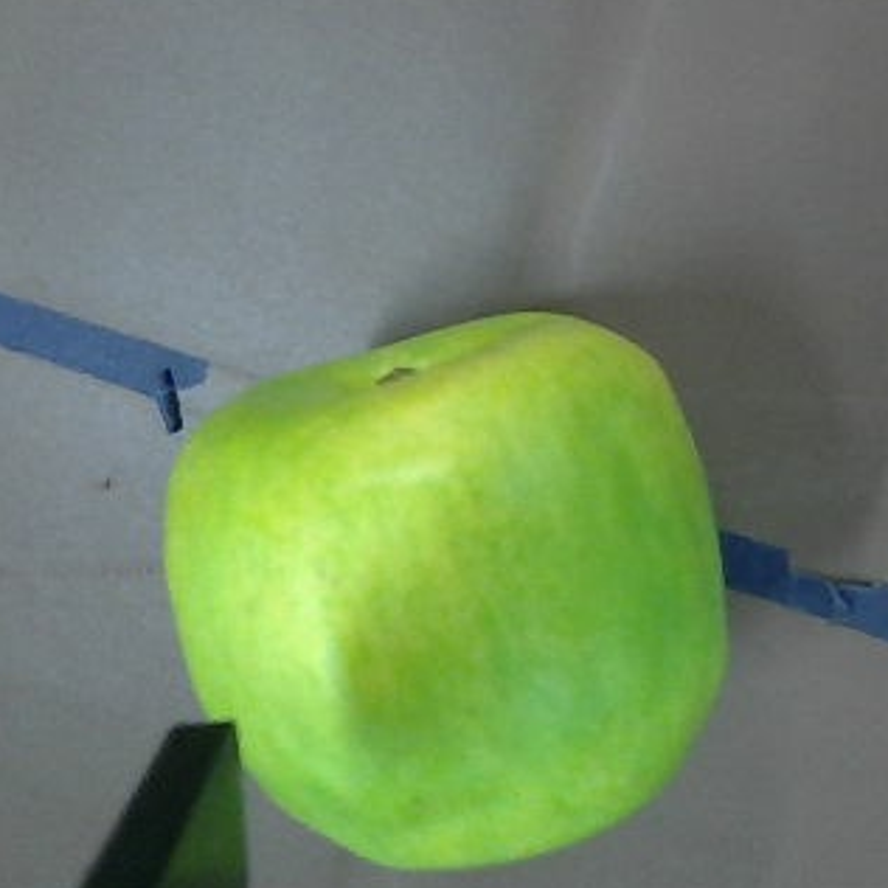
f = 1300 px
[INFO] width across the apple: 71 mm.
